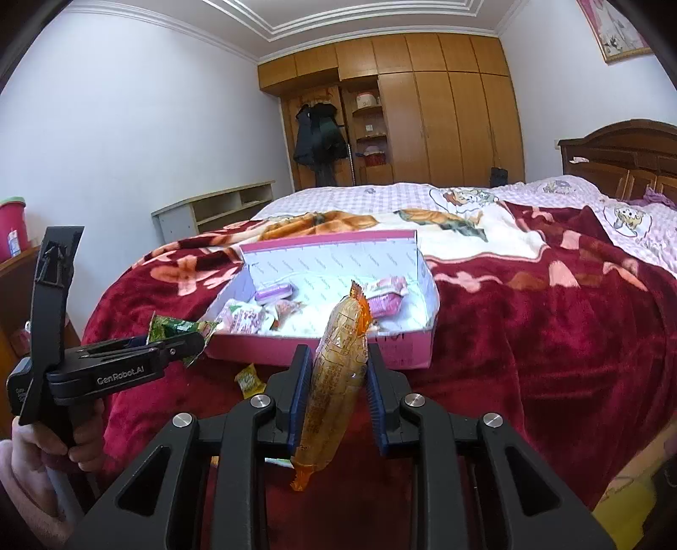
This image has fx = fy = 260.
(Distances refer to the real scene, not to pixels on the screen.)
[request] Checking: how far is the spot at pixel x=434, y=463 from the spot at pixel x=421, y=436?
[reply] 0.012 m.
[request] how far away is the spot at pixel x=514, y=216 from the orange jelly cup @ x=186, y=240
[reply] This image doesn't seem to have an orange jelly cup in it.
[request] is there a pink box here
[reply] Yep.
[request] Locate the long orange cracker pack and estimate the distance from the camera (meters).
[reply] x=338, y=380, 0.105 m
